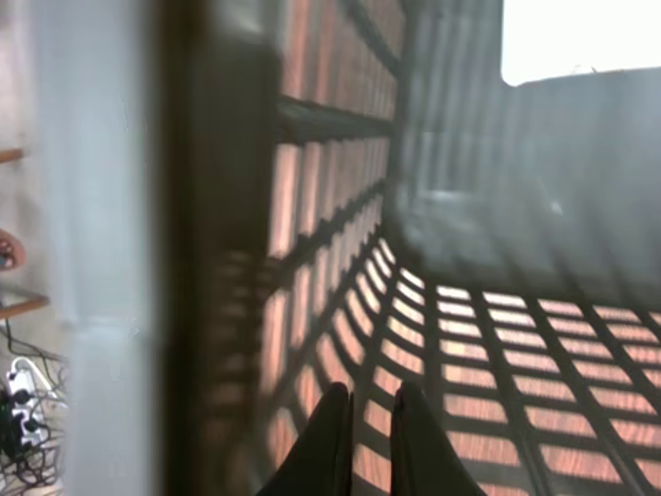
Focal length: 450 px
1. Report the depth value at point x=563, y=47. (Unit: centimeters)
23.5 centimeters
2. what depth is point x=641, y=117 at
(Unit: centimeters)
26.5 centimeters
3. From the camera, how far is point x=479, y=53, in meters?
0.271 meters
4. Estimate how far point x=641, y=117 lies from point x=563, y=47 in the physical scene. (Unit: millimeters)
79 millimeters
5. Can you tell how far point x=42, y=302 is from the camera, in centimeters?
137.9 centimeters
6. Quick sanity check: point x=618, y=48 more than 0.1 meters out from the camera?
Yep
